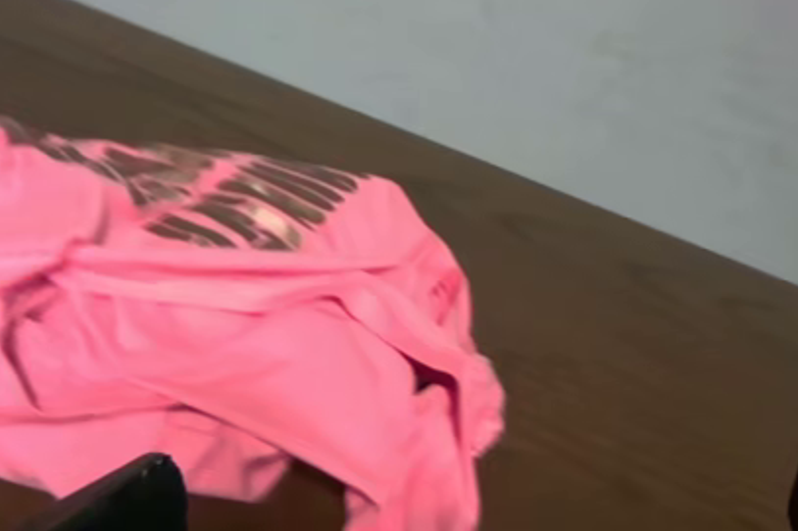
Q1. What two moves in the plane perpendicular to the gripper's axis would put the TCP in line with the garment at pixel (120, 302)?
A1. left by 16 centimeters, down by 7 centimeters

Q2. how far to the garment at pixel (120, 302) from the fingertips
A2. about 24 centimeters

